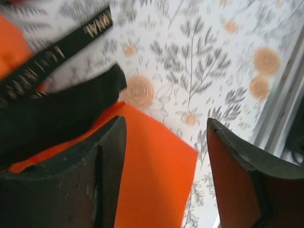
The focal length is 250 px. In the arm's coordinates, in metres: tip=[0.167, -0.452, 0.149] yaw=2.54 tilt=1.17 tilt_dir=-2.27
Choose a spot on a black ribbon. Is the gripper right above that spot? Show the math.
Black ribbon: pixel (57, 58)
Where the gripper would land: (148, 134)
Error right in the image ≈ -0.086 m
Error up in the image ≈ 0.073 m
Image right, in the arm's axes = (cos(yaw), sin(yaw)) = (cos(2.54), sin(2.54)) = (-0.824, 0.566)
Image up, in the arm's axes = (-sin(yaw), cos(yaw)) = (-0.566, -0.824)
Move = error right * image right + error up * image up = -0.086 * (-0.824, 0.566) + 0.073 * (-0.566, -0.824) = (0.030, -0.109) m
Target = tip + move = (0.167, -0.452) + (0.030, -0.109) = (0.197, -0.561) m
Distance to move = sqrt(0.030^2 + (-0.109)^2) = 0.113 m
Lined up (within 0.02 m)? 0.113 >= 0.02, so no
